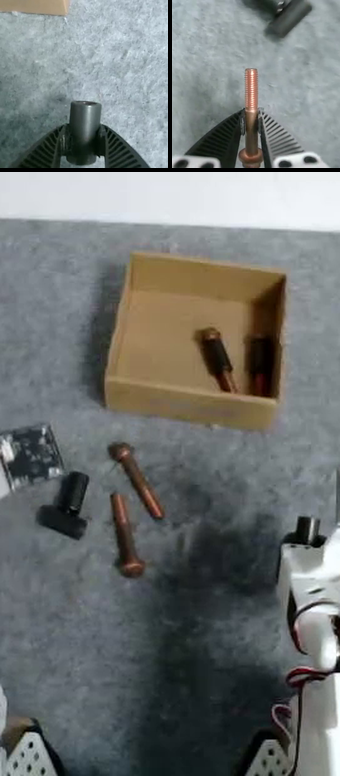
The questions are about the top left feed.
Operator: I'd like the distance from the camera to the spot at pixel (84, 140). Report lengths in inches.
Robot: 4.7 inches
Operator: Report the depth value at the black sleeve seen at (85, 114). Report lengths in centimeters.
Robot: 12.0 centimeters
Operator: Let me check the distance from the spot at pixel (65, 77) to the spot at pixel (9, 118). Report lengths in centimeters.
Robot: 5.7 centimeters
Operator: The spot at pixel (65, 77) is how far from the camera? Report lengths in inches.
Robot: 6.8 inches
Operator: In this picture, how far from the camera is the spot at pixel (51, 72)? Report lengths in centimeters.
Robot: 17.7 centimeters
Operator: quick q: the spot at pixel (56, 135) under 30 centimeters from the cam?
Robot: yes
